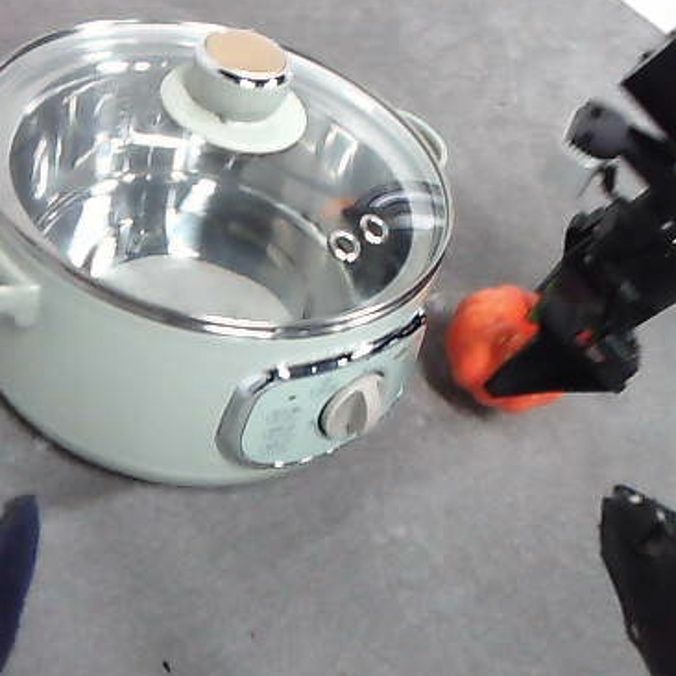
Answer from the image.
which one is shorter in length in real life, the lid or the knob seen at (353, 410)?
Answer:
the knob
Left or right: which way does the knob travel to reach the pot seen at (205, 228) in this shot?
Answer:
left
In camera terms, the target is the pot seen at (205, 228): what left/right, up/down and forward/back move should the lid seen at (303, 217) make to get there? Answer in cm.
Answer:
left: 6 cm; down: 0 cm; forward: 2 cm
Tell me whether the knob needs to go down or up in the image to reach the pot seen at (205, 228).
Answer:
up
